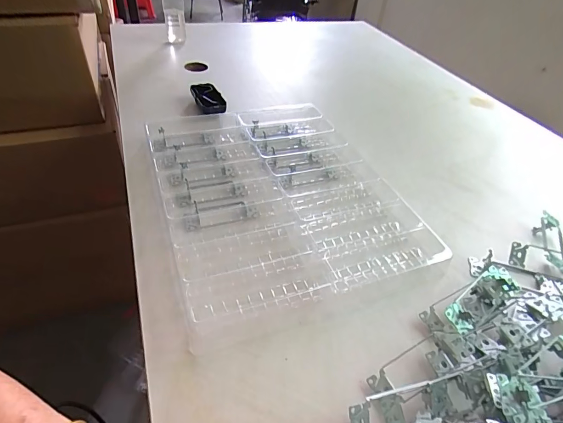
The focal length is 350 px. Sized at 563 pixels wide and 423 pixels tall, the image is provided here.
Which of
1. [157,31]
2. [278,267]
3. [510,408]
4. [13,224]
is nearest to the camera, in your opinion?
[510,408]

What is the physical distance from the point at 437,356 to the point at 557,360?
115 mm

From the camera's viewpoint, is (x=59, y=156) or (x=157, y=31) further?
(x=157, y=31)

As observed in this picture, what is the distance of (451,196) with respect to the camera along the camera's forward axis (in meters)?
0.580

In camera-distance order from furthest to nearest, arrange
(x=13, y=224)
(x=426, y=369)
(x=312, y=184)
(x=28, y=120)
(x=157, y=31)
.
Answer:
(x=157, y=31) > (x=13, y=224) > (x=28, y=120) > (x=312, y=184) > (x=426, y=369)

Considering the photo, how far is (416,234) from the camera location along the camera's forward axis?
49.7 centimetres

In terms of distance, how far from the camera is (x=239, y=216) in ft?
1.636

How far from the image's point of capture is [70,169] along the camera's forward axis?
802 millimetres

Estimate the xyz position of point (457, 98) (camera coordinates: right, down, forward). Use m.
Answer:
(0.426, -0.273, 0.853)

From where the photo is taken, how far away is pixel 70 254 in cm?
95.3

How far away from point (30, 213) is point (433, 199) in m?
0.885

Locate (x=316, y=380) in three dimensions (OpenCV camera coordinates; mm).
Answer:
(35, 170, 353)

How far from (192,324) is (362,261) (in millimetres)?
226

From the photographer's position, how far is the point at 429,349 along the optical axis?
0.378 m

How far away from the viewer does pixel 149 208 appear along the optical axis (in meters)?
0.488

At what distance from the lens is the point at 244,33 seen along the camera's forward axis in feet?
3.186

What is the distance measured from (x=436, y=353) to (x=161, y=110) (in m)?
0.706

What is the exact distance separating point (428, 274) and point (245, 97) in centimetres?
93.2

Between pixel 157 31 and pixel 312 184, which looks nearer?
pixel 312 184

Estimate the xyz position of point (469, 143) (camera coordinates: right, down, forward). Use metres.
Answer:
(0.378, -0.136, 0.708)

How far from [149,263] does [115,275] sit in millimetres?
706

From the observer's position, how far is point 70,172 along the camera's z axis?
0.806m

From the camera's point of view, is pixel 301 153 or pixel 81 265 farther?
pixel 81 265
